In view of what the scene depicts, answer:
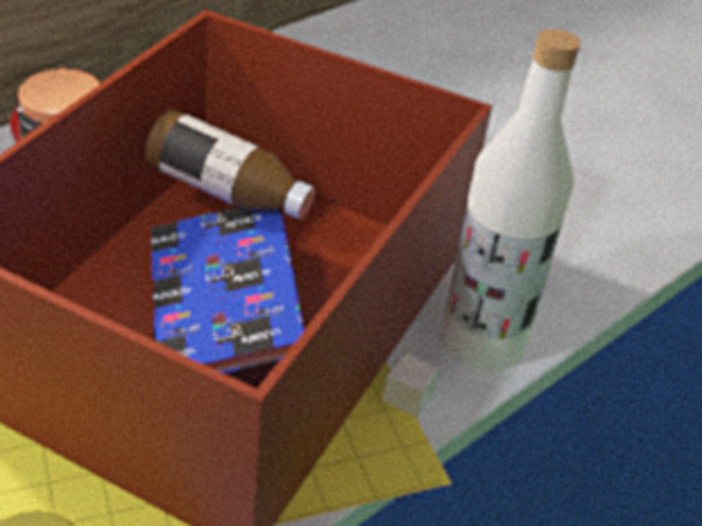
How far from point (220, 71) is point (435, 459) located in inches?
17.44

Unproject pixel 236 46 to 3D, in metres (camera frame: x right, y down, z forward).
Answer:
(-0.111, -0.211, 0.983)

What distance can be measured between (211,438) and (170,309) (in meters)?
0.206

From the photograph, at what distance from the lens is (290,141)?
1.021 meters

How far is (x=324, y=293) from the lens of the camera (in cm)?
94.1

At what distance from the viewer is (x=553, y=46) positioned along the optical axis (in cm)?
71.6

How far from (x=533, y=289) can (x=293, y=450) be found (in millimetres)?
246

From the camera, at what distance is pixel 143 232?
981 mm

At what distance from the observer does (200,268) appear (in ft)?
2.881

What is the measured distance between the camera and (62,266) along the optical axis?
90.8 centimetres

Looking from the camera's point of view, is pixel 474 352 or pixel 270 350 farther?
pixel 474 352

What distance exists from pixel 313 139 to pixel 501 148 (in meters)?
0.279

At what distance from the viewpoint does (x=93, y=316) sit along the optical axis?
657 millimetres

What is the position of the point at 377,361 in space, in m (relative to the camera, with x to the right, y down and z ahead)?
(0.022, 0.082, 0.857)

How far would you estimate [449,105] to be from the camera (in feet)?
2.991
